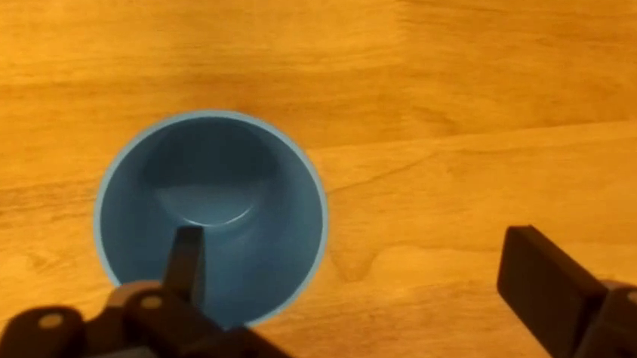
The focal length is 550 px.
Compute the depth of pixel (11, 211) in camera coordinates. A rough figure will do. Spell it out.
ten inches
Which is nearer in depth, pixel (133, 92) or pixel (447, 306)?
pixel (133, 92)
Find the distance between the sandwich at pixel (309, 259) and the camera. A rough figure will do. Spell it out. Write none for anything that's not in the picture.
none
